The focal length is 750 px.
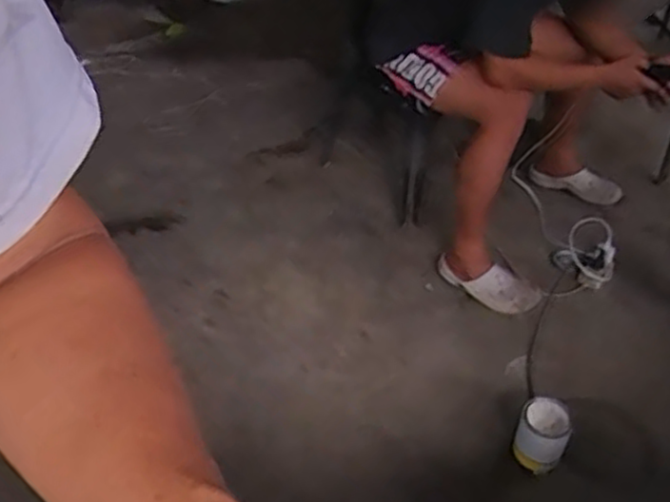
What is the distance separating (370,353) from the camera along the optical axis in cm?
172.7

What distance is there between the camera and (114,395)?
0.997ft

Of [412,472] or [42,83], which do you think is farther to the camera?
[412,472]

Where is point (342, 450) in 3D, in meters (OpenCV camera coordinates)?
(0.015, 0.406, 1.528)

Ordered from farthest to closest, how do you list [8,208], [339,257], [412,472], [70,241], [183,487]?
1. [339,257]
2. [412,472]
3. [70,241]
4. [8,208]
5. [183,487]

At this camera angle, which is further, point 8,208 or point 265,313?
point 265,313

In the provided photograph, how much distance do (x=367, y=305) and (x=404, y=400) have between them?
30.0cm

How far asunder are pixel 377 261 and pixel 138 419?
162.8 cm

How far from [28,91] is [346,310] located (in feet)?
5.290

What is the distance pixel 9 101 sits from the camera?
300 mm

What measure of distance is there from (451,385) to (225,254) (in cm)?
68.6

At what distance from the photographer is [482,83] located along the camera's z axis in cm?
165.1

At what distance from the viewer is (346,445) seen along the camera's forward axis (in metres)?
1.530

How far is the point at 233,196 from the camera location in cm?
212.2

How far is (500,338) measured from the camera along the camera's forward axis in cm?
176.3

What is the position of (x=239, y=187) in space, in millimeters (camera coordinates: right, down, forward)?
(-275, -182, 2165)

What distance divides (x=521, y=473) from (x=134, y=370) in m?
1.352

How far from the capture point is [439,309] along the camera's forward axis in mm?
1912

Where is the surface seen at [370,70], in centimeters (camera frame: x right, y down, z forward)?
(9.1, -45.8, 190.3)

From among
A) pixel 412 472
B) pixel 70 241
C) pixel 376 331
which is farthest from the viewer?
pixel 376 331

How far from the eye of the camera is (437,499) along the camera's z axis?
4.515 feet

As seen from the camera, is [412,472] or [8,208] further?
[412,472]

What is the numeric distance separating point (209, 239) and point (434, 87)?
0.742 metres
